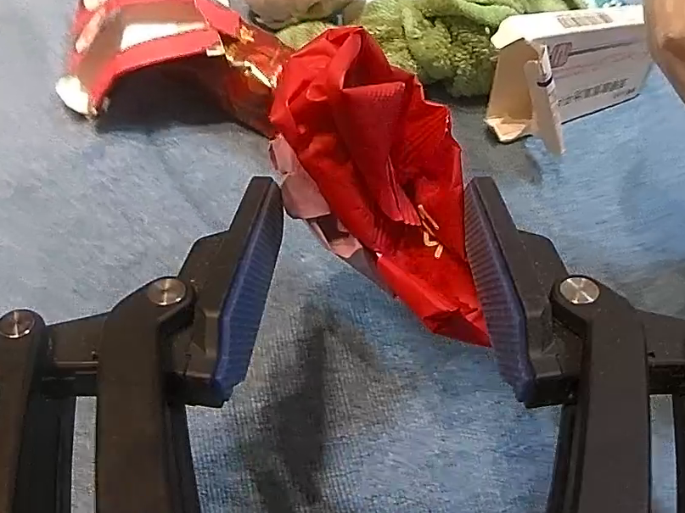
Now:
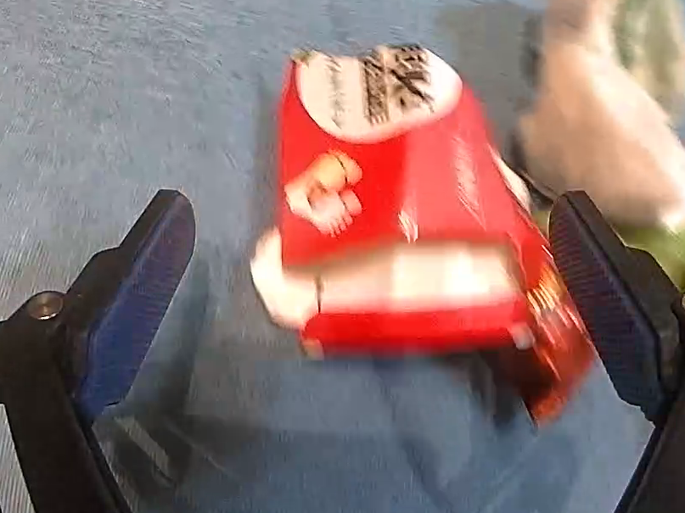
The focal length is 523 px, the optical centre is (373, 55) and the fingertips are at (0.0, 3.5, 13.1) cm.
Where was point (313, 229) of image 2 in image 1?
[87, 48]
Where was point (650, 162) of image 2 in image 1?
out of view
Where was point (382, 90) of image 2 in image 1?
out of view
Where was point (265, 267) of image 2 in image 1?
[67, 89]
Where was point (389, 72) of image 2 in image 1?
out of view
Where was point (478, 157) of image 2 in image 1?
out of view
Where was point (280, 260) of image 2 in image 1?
[77, 82]
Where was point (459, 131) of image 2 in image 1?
out of view
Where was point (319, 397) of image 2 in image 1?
[108, 156]
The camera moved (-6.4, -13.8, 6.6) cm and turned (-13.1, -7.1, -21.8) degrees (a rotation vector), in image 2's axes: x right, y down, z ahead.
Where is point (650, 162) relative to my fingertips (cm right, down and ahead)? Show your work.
Same point in image 1: out of view, so can't triangulate
Estimated depth: about 15.7 cm
Right of the camera: about 9.4 cm
Down from the camera: about 3.6 cm
From the fingertips = (right, down, depth) - fingertips = (9.4, 3.6, 15.7) - (0.0, 3.5, 13.1) = (9.4, 0.1, 2.6) cm
Between the fingers? no
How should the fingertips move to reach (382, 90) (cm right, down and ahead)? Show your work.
Same point in image 1: out of view, so can't triangulate
Estimated depth: about 15.4 cm
Right of the camera = (x - centre x) * depth / focal length = (382 - 373) * 15.4 / 523 = 0.3 cm
Down from the camera = (y - centre y) * depth / focal length = (90 - 55) * 15.4 / 523 = 1.0 cm
From the fingertips = (right, down, depth) - fingertips = (0.3, 1.0, 15.4) - (0.0, 3.5, 13.1) = (0.3, -2.5, 2.3) cm
Between the fingers? no
